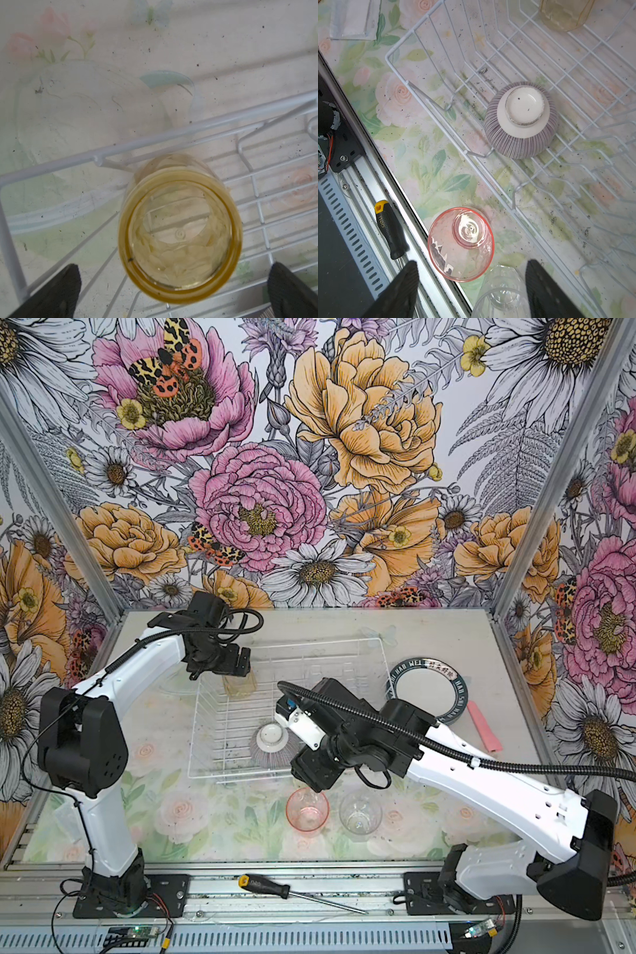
claw tip to the yellow tumbler @ [180, 235] distance - 5 inches.
